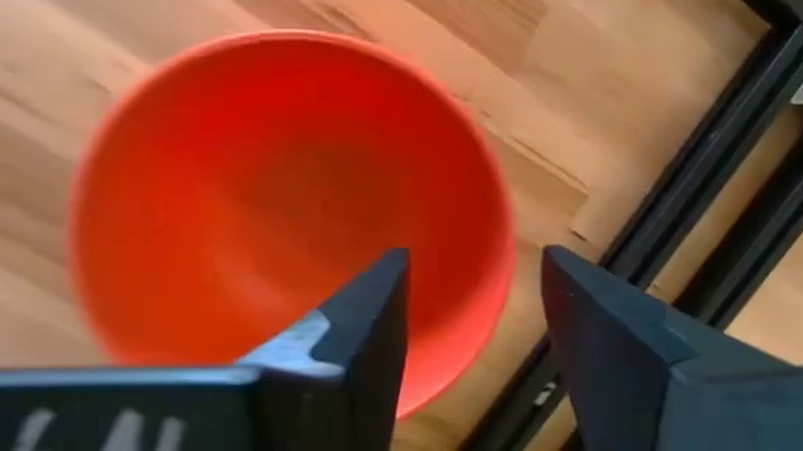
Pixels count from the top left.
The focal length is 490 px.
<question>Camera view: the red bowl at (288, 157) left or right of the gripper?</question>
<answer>left</answer>
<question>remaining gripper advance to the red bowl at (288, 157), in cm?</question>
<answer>around 11.6 cm</answer>
